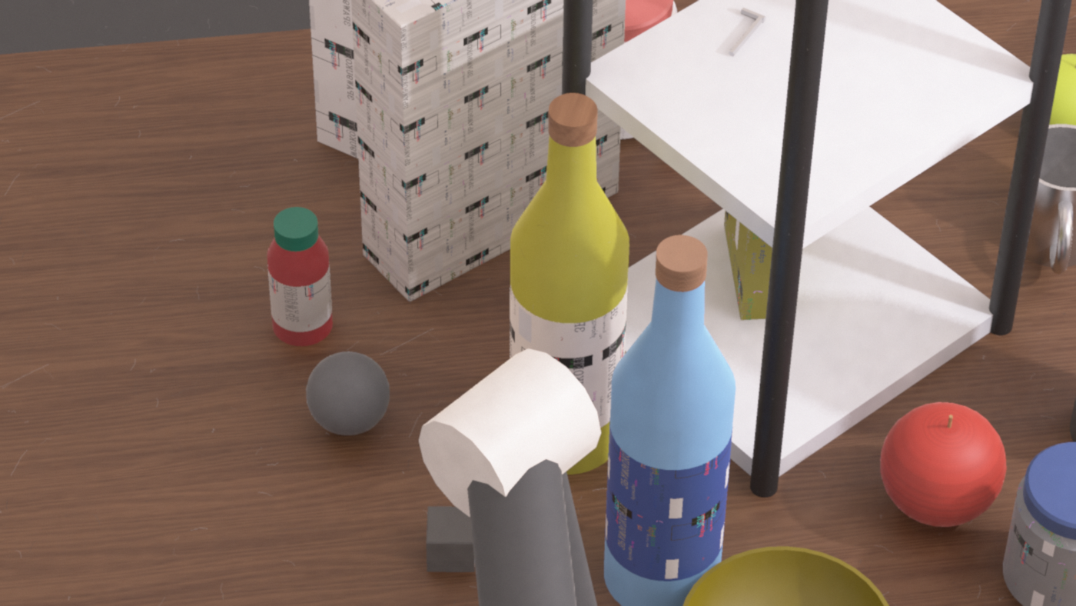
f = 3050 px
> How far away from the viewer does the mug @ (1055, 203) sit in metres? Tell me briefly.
Roughly 2.14 meters.
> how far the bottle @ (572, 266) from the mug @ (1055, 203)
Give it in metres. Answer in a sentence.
The distance is about 0.42 meters.
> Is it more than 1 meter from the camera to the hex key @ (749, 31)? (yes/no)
Yes
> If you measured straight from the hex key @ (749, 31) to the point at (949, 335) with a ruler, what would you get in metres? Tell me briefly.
Around 0.28 meters, point to point.
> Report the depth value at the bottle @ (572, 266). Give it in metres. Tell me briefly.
1.91 meters from the camera.
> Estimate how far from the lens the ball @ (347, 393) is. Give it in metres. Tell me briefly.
About 2.03 meters from the camera.
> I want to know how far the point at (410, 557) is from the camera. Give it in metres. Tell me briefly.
Looks like 2.00 meters.
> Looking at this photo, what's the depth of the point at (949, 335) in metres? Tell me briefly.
Approximately 2.12 meters.
